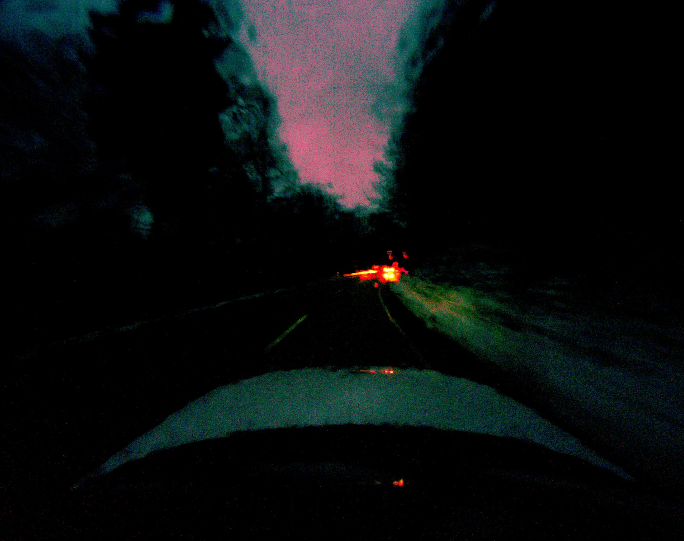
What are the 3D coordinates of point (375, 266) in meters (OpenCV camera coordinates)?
(8.11, -0.57, 71.58)

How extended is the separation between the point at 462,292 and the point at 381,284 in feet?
51.3

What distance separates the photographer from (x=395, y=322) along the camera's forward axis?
733 centimetres

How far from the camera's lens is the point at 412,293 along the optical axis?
15074 millimetres

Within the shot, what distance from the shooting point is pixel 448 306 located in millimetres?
8946

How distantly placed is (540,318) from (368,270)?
58.7 metres

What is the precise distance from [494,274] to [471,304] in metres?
1.21

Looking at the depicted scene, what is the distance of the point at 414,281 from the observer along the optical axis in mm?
18009

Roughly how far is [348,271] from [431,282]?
3998cm

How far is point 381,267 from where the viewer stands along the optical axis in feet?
200

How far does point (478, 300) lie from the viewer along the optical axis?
7671mm

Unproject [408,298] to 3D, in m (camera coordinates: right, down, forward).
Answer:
(3.10, 1.46, 12.92)

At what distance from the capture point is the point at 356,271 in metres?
59.0

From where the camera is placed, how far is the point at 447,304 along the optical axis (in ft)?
29.8

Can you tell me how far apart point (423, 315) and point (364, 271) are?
53.3 m

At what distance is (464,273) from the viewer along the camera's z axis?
9.67 m

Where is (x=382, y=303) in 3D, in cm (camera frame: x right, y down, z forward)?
(157, 153, 1132)
